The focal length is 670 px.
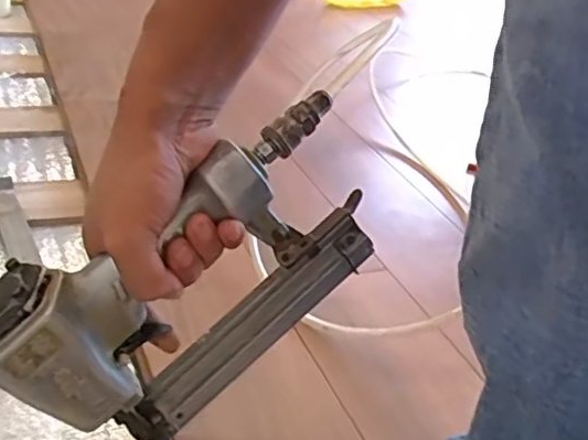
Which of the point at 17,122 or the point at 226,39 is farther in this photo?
the point at 17,122

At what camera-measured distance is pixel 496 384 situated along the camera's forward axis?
0.978 ft

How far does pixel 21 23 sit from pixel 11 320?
0.953m

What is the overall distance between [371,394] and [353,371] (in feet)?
0.086

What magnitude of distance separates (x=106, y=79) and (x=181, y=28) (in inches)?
24.66

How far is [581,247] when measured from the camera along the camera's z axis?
25.7 cm

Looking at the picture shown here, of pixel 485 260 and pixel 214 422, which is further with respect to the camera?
pixel 214 422

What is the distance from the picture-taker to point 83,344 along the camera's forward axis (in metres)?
0.387

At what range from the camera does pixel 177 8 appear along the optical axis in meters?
0.357

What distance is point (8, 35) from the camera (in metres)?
1.098

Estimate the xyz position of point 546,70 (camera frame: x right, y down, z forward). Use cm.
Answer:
(9.2, -5.5, 24.6)

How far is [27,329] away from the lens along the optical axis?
36.3cm

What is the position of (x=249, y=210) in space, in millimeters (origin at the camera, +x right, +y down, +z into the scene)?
(-27, -6, 411)

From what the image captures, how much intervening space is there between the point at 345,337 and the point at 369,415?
7.6cm

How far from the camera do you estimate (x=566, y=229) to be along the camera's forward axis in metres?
0.256

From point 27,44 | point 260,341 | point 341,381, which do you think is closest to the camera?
point 260,341

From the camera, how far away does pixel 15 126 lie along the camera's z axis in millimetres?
840

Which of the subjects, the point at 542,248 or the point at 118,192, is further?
the point at 118,192

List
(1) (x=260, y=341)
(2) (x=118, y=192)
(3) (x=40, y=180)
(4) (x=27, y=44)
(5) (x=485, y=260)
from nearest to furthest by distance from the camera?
(5) (x=485, y=260) < (2) (x=118, y=192) < (1) (x=260, y=341) < (3) (x=40, y=180) < (4) (x=27, y=44)

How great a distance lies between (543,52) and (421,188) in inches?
25.21

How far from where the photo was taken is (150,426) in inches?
17.52

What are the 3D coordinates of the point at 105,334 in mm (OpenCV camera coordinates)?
(-116, 70, 407)

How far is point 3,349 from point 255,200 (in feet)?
0.544
